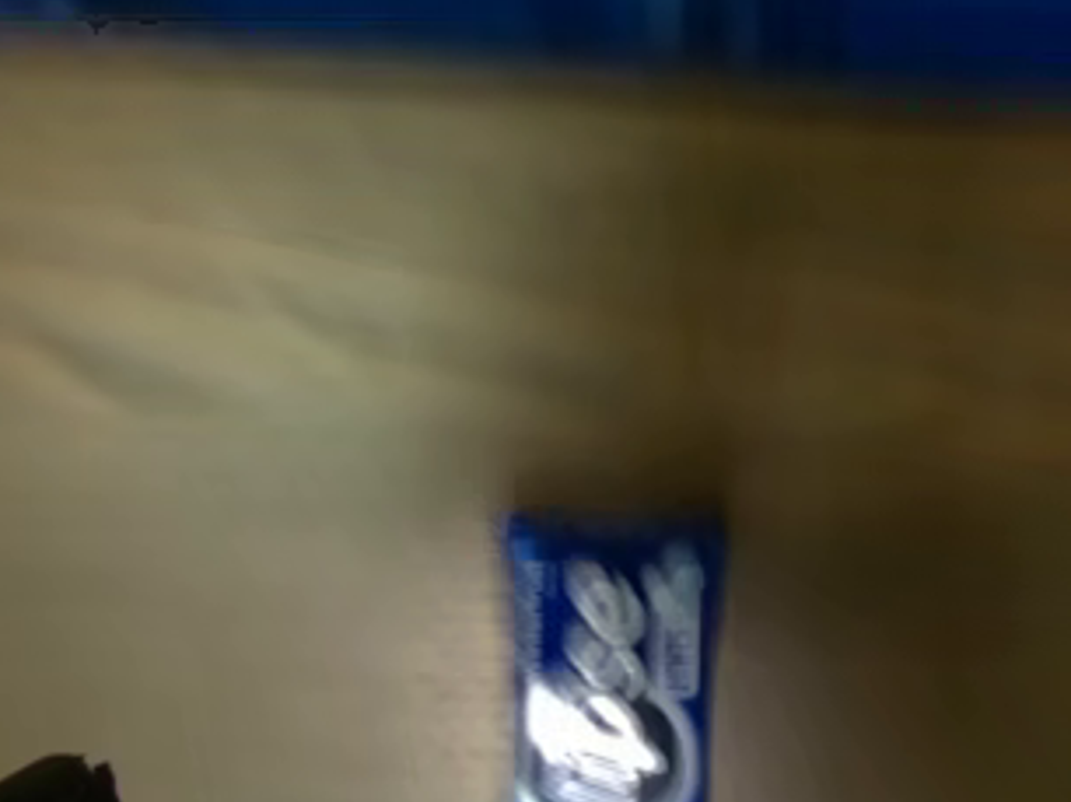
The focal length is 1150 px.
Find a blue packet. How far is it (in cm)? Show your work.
Pixel: (614, 583)
Edge pixels: (518, 731), (707, 736)
Span in the image = sqrt((707 - 518)^2 + (736 - 731)^2) = 189 px
Actual span ≈ 3.0 cm
Depth = focal length * actual span / span in the image = 1150 * 3.0 / 189 = 18.3 cm
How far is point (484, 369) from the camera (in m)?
0.198
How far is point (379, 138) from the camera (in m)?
0.194
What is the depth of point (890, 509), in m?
0.202
